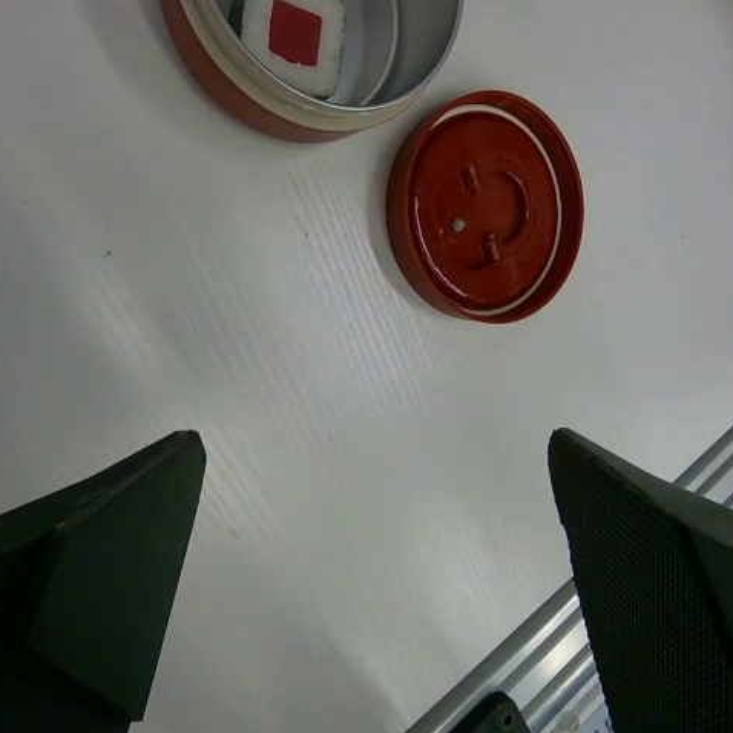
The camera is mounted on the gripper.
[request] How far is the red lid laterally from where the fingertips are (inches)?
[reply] right: 2.4 inches
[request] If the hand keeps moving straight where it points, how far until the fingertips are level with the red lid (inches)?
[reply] 7.6 inches
